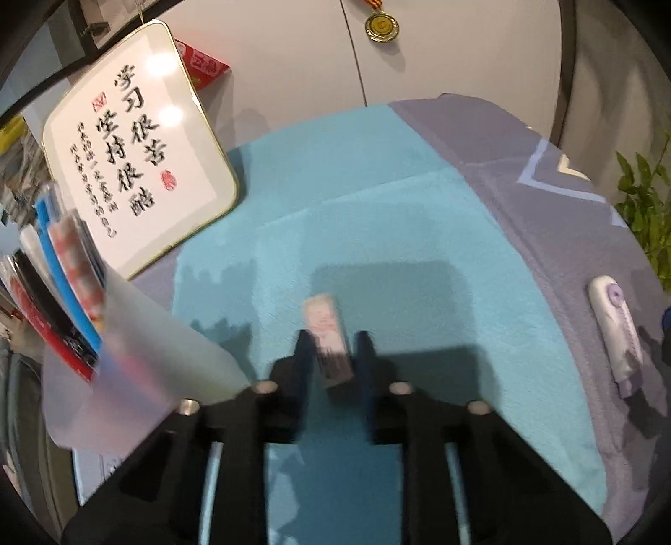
**I'd like the distance from the camera to the surface at (165,201). Round it.**
19 cm

**ok so the surface at (254,414) and the surface at (189,95), which one is further away from the camera in this shot**
the surface at (189,95)

**What's the camera depth reading for the surface at (399,134)? Round it.**
23 cm

**How far is the surface at (399,134) located from the surface at (327,244)? Round it.**
16 cm

**Estimate the distance from the camera to the surface at (427,137). Round it.**
22 cm

**How far from the camera would you say the surface at (131,182) is? Round it.**
17 cm

